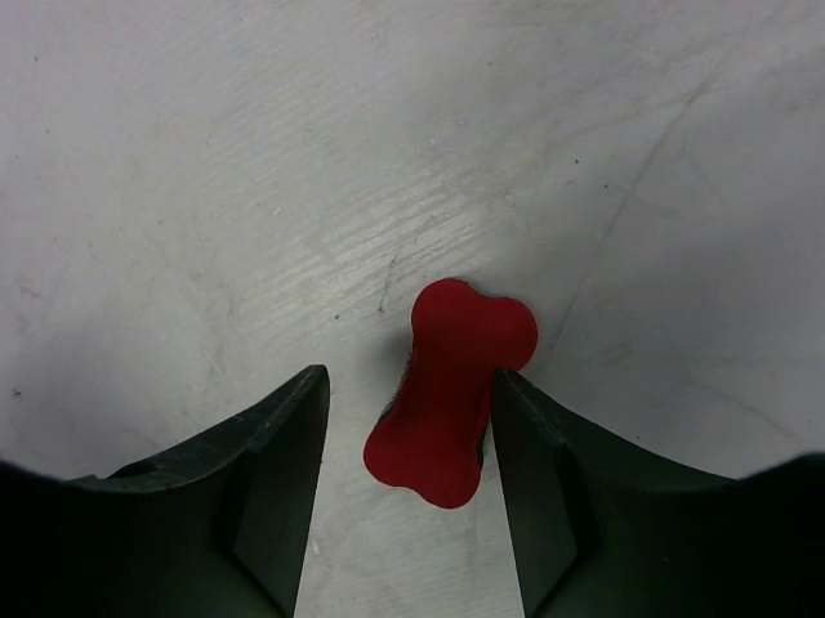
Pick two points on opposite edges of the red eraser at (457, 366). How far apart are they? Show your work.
Real size ≈ 6.7 cm
Endpoints: (407, 487), (487, 297)
Apparent size = √((487 - 407)² + (487 - 297)²) = 206 px
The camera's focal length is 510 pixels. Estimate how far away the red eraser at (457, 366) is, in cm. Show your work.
Distance from the camera = focal length · real size / apparent size = 510 · 6.7 / 206 = 16.6 cm
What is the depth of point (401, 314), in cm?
17.7
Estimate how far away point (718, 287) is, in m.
0.156
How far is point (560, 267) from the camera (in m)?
0.164
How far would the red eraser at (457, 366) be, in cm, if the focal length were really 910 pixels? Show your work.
Distance from the camera = focal length · real size / apparent size = 910 · 6.7 / 206 = 29.6 cm
